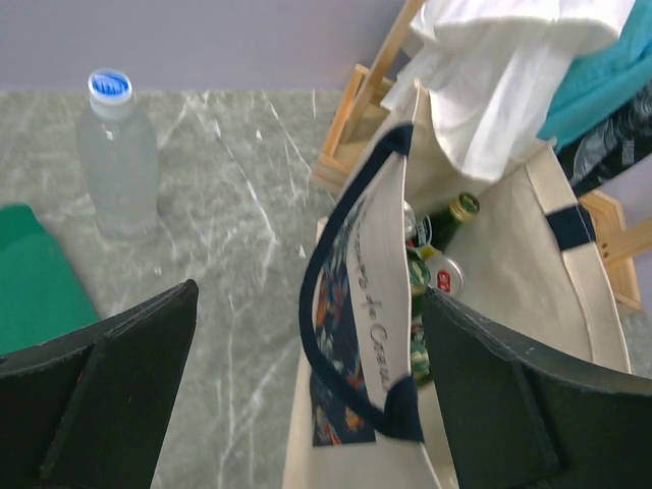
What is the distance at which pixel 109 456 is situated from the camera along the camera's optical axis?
90mm

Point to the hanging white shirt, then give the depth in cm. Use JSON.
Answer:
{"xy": [489, 92], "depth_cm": 29.9}

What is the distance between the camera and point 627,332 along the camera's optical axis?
26.53 inches

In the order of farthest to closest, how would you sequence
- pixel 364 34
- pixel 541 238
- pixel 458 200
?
1. pixel 364 34
2. pixel 458 200
3. pixel 541 238

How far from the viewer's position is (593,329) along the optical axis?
12.67 inches

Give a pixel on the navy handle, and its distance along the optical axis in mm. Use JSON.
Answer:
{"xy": [318, 253], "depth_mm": 362}

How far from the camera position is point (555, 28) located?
240 mm

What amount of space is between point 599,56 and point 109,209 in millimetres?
437

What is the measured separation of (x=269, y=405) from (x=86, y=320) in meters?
0.202

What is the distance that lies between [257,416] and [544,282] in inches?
12.38

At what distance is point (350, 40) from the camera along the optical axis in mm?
620

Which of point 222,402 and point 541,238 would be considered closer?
point 541,238

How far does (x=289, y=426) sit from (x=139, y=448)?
1.147ft

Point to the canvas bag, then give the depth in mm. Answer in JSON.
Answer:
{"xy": [530, 255], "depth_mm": 375}

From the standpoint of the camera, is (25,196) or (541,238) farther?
(25,196)

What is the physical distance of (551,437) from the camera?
0.063m

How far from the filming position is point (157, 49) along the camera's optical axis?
1.700 feet

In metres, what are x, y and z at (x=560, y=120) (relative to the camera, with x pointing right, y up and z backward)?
(0.198, 0.106, -0.331)

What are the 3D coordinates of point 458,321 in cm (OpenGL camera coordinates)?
(3.6, -2.0, -10.8)

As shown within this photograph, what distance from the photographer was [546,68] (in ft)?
0.867
